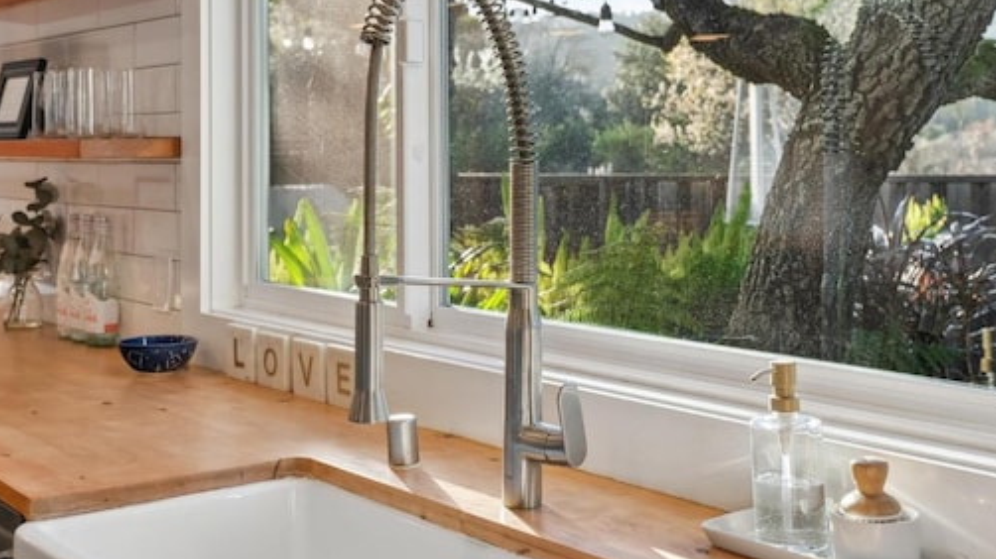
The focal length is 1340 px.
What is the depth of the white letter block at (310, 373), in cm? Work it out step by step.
Endpoints: (308, 340), (308, 398)
Real size: about 10.2 cm
Size in pixels = 398 - 340 = 58 px
Distance = focal length * real size / size in pixels = 1340 * 10.2 / 58 = 235.7 cm
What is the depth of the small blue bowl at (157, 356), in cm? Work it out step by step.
Endpoints: (119, 351), (195, 351)
Real size: about 14.5 cm
Size in pixels = 195 - 119 = 76 px
Distance = focal length * real size / size in pixels = 1340 * 14.5 / 76 = 255.7 cm
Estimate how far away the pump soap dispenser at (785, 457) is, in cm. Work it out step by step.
Endpoints: (783, 361), (792, 549)
Real size: about 19.9 cm
Size in pixels = sqrt((792 - 783)^2 + (549 - 361)^2) = 188 px
Distance = focal length * real size / size in pixels = 1340 * 19.9 / 188 = 141.8 cm
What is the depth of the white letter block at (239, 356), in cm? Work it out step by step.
Endpoints: (241, 324), (240, 379)
Real size: about 10.3 cm
Size in pixels = sqrt((241 - 240)^2 + (379 - 324)^2) = 55 px
Distance = focal length * real size / size in pixels = 1340 * 10.3 / 55 = 250.9 cm
